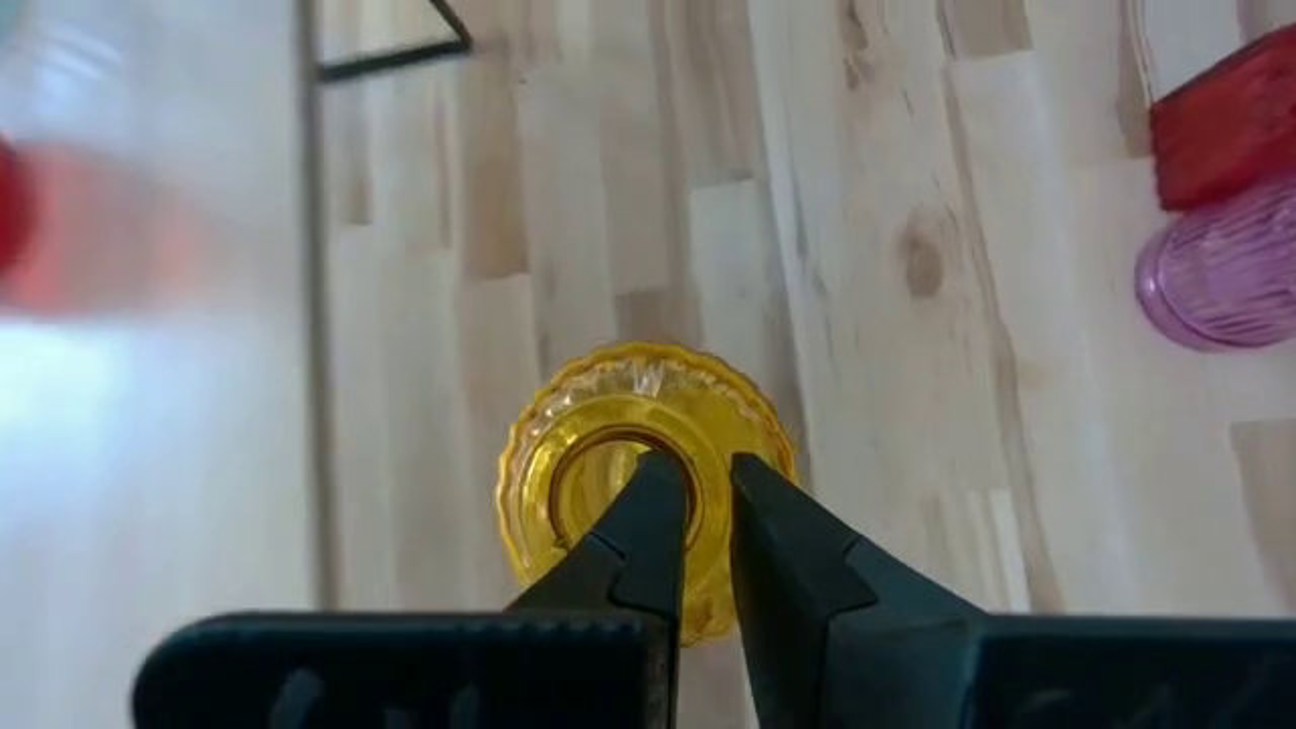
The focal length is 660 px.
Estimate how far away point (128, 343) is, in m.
0.214
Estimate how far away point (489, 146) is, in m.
0.361
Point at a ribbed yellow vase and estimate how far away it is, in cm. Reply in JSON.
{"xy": [644, 395], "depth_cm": 11.5}
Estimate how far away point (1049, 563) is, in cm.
29.4
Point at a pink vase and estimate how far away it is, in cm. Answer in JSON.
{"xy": [1218, 262], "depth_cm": 25.1}
